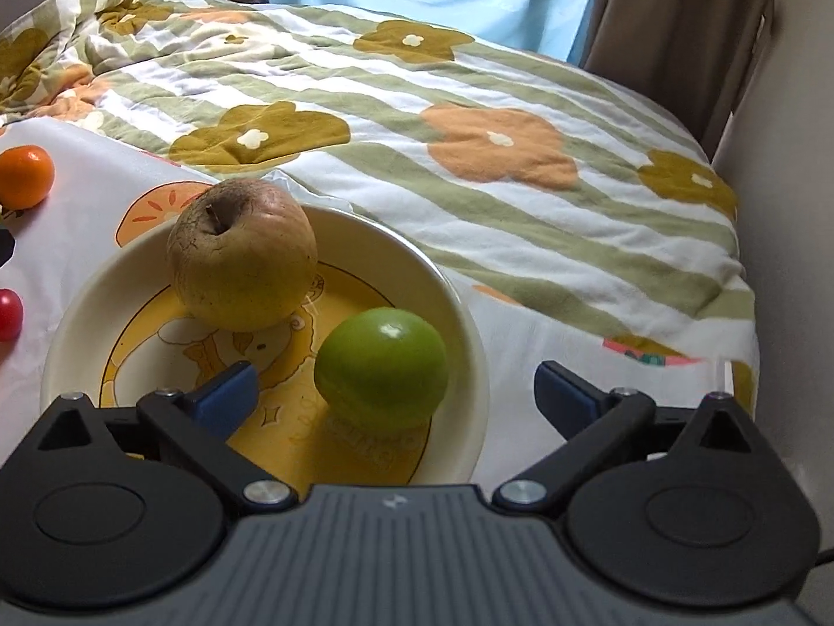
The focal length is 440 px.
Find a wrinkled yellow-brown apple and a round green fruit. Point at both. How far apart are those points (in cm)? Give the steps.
Wrinkled yellow-brown apple: at (241, 253), depth: about 17.2 cm
Round green fruit: at (381, 364), depth: about 15.9 cm
Gap across the image: about 7.1 cm
Depth gap = 17.2 - 15.9 = 1.3 cm
Distance = sqrt(gap across the image^2 + depth gap^2) = sqrt(7.1^2 + 1.3^2) = 7.2 cm
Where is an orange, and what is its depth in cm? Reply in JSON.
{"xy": [21, 176], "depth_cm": 24.2}
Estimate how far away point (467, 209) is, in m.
0.599
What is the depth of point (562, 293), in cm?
48.9
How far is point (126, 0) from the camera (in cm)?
101.2
